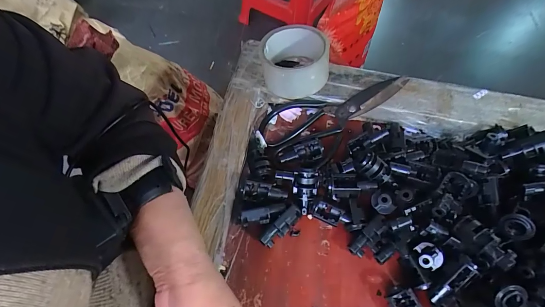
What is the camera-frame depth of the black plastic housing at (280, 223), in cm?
31.3
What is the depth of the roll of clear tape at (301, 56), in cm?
38.9
